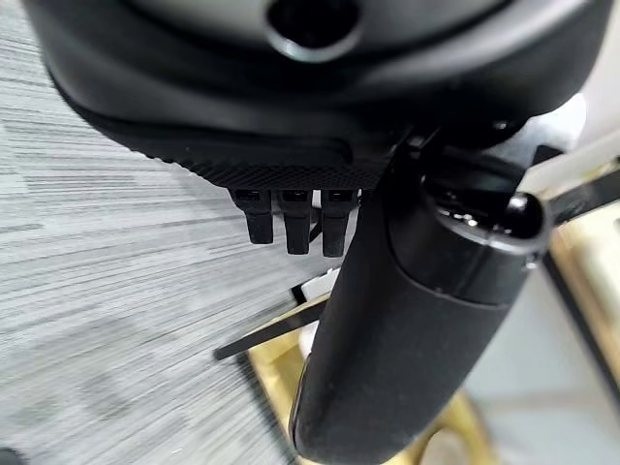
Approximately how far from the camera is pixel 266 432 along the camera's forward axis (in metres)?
0.733

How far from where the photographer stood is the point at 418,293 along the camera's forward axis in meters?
0.066

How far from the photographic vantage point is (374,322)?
0.245 ft

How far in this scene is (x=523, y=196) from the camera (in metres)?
0.065

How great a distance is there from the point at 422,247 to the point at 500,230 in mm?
16

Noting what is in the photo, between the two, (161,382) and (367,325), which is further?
(161,382)

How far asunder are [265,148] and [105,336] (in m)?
0.698

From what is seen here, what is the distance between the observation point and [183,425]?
623 mm

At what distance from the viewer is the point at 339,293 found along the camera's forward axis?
0.281 ft

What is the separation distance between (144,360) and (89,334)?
0.375 ft

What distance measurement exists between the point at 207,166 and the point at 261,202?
0.198 ft

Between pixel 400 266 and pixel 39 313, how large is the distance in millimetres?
709

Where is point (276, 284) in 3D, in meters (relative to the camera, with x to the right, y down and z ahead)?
(-0.146, 0.124, 0.911)

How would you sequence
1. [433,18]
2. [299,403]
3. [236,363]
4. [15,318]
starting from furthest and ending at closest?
[236,363], [15,318], [299,403], [433,18]

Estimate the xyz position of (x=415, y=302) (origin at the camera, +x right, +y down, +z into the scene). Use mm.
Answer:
(21, 13, 68)

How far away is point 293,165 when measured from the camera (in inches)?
2.82

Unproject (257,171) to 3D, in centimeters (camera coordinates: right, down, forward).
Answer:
(-1.8, -2.0, 8.0)

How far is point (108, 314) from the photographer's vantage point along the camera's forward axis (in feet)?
1.962

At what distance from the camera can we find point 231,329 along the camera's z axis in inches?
29.87

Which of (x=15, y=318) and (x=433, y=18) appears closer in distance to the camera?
(x=433, y=18)

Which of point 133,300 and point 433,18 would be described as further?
point 133,300

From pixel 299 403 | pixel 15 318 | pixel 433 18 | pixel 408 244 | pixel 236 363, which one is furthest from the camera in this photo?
pixel 236 363
